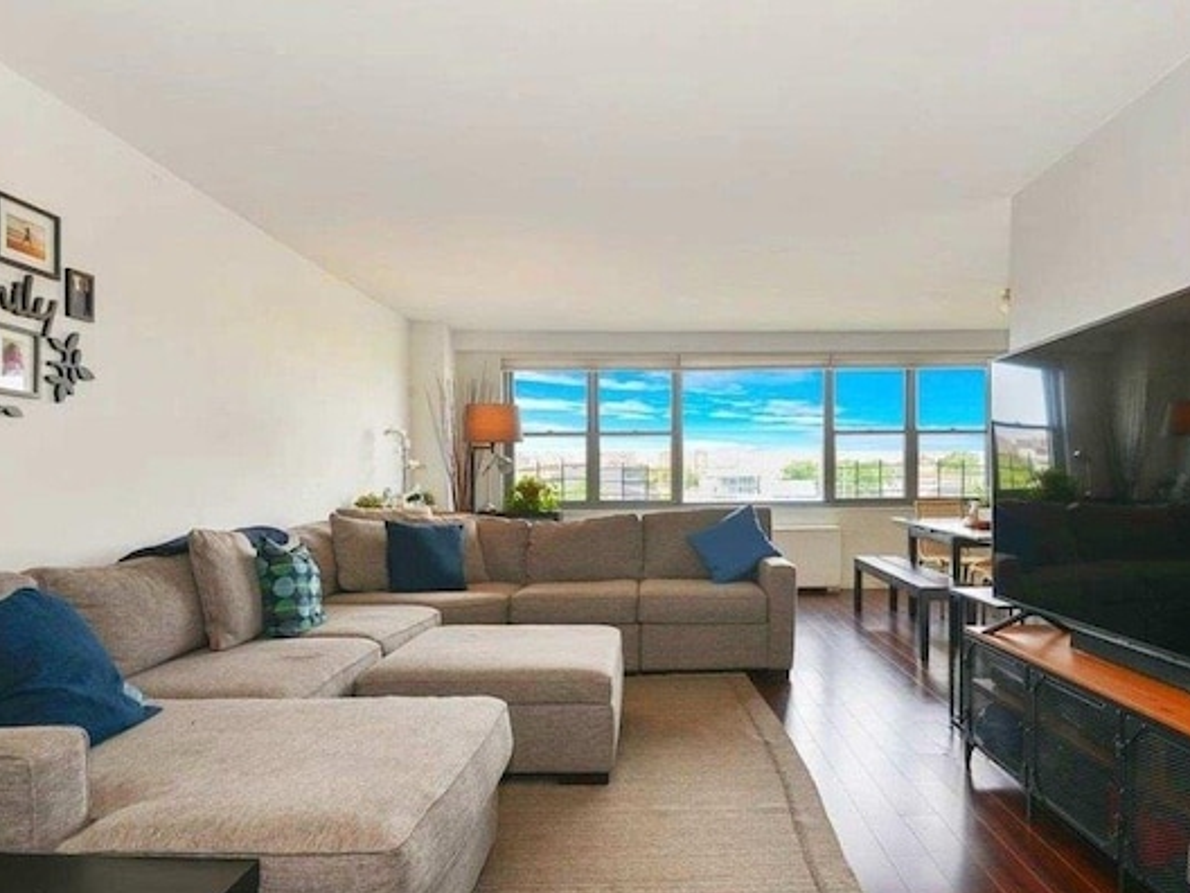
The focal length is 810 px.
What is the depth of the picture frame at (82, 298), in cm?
291.6
